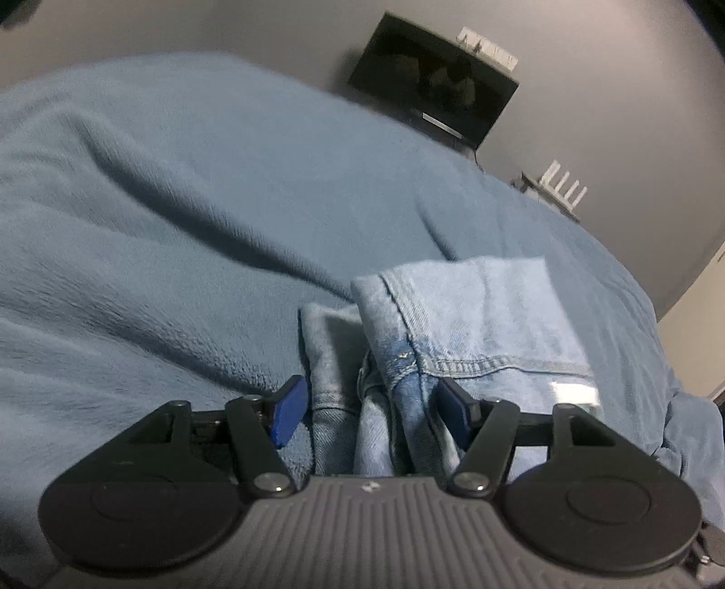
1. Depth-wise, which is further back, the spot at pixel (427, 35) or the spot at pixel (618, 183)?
The spot at pixel (618, 183).
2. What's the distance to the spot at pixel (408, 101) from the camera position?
About 1.64 metres.
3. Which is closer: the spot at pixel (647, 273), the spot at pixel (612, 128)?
The spot at pixel (612, 128).
